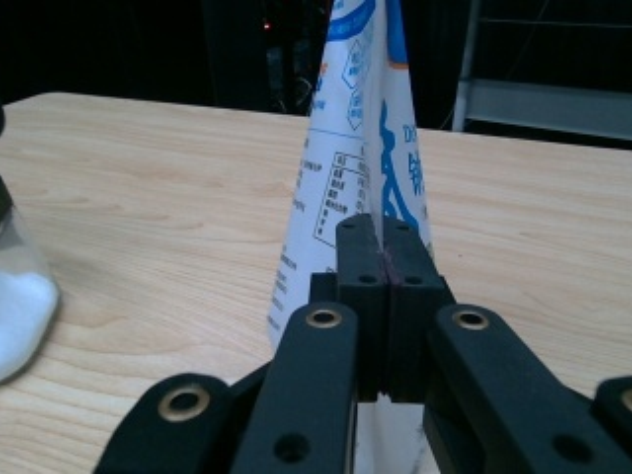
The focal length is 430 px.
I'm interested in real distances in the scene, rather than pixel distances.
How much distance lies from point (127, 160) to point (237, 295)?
245mm

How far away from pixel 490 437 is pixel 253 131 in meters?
0.450

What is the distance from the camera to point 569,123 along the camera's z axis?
53.39 inches

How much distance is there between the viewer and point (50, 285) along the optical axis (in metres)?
0.249

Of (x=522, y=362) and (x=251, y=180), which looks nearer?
(x=522, y=362)

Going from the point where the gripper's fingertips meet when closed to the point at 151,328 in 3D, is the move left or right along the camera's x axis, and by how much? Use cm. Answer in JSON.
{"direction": "left", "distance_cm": 10.3}

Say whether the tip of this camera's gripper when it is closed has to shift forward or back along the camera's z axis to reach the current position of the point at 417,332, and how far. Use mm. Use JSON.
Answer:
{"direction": "back", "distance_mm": 32}

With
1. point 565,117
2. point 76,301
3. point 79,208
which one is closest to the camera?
point 76,301

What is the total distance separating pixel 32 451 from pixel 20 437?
0.035ft

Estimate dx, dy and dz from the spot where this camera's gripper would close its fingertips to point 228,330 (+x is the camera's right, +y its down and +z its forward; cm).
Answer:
(-6.1, 4.1, 11.9)

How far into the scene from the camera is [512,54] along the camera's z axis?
4.579 feet

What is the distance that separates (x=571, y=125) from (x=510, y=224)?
132.1cm

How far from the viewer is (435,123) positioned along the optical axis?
5.738 ft

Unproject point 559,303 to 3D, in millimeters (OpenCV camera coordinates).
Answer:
(134, 36, 228)

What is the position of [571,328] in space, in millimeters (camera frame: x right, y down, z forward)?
(132, 47, 213)

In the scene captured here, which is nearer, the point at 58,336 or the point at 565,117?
the point at 58,336

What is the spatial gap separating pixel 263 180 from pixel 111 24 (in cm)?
153.9

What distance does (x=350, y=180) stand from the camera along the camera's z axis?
11.9cm

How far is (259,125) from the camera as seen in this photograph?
48.5cm

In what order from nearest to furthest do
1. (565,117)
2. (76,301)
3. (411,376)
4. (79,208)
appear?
(411,376) < (76,301) < (79,208) < (565,117)

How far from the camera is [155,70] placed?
1.592 meters

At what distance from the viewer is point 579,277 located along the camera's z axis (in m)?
0.244

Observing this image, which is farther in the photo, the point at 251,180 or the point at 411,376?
the point at 251,180

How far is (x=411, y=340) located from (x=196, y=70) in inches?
64.68

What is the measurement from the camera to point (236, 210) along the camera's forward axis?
0.334 meters

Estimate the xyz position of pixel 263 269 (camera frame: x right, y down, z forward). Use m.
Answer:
(-0.033, 0.020, 0.272)

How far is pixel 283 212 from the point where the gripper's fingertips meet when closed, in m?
0.221
